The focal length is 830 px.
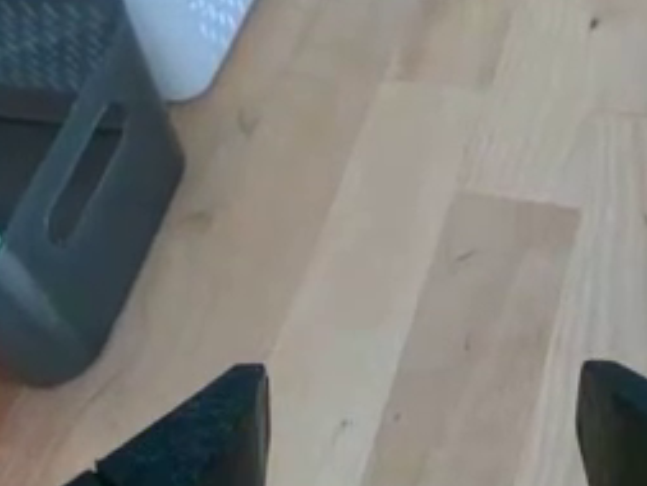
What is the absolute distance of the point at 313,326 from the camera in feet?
0.996

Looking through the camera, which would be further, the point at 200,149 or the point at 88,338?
the point at 200,149

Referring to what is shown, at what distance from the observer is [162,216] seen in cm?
34.3

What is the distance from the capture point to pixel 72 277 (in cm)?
29.1

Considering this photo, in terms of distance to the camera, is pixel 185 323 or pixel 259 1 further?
pixel 259 1

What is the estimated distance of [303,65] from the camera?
0.374 meters

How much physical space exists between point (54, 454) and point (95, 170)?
10.5cm

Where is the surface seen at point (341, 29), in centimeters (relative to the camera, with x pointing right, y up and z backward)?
(0.8, 9.8, -37.9)

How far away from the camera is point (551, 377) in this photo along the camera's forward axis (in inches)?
10.67

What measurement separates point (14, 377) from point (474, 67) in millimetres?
220

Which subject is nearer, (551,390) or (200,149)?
(551,390)

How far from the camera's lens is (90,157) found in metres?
0.308

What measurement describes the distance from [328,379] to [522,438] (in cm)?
6.9

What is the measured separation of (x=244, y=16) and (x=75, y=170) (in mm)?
135

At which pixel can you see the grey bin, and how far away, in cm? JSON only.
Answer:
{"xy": [67, 264], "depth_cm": 28.6}

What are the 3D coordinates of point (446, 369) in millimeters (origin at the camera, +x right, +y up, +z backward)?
(42, -43, -282)

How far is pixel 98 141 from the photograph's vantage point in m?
0.314

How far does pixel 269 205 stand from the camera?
0.337 meters
